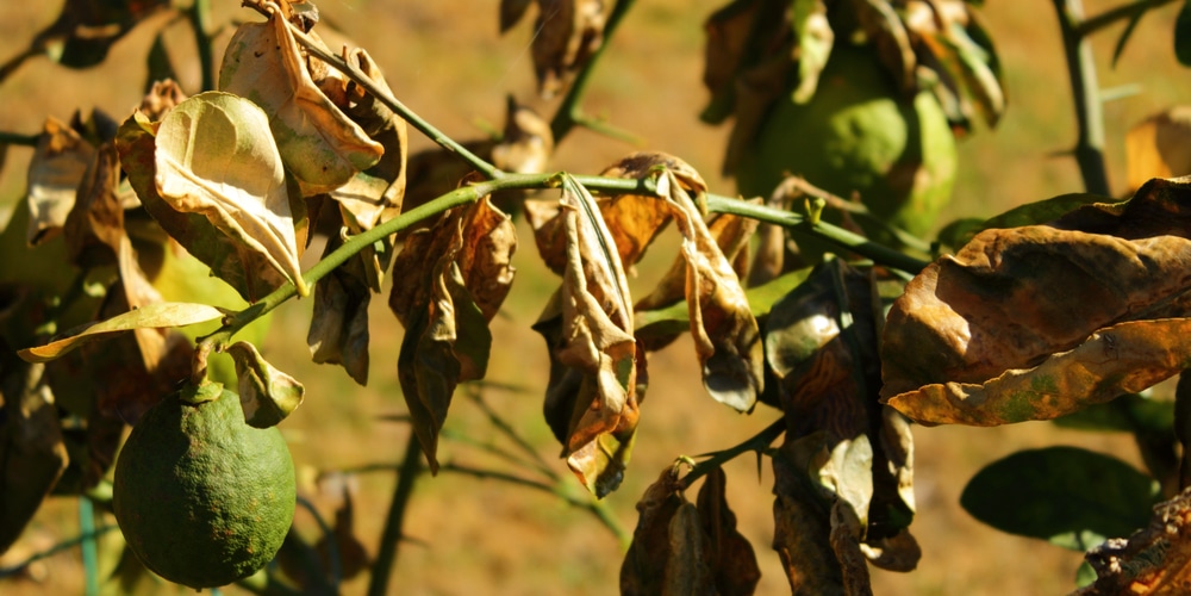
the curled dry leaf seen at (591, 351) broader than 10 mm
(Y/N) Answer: Y
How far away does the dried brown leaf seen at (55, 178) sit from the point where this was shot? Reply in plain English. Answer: The camera is separated from the dried brown leaf seen at (55, 178) by 583 mm.
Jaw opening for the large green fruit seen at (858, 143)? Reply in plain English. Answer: To grasp the large green fruit seen at (858, 143), the gripper must open about 62 mm.
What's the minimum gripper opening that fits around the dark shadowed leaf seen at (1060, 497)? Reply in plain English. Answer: To grasp the dark shadowed leaf seen at (1060, 497), the gripper must open about 30 mm.
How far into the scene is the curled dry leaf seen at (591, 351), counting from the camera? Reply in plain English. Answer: Along the camera's viewing axis, the curled dry leaf seen at (591, 351) is 486 mm out.
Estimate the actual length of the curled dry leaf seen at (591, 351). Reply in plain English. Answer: The object referred to as the curled dry leaf seen at (591, 351) is roughly 79 mm long.
